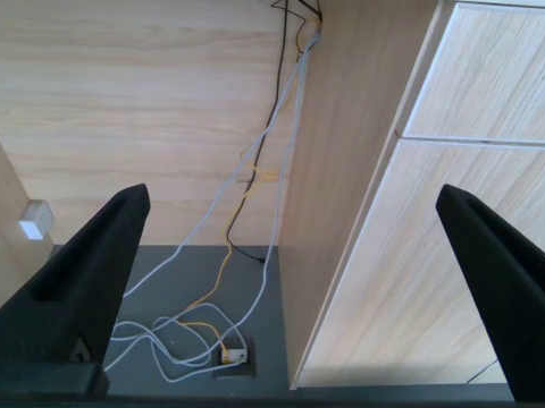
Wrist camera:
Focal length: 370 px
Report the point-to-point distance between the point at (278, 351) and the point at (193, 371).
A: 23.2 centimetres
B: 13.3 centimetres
A
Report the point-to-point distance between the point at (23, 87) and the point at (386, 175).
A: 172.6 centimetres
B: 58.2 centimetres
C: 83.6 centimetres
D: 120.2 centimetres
C
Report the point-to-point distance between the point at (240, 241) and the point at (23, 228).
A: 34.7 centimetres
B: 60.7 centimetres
B
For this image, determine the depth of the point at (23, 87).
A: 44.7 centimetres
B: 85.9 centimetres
B
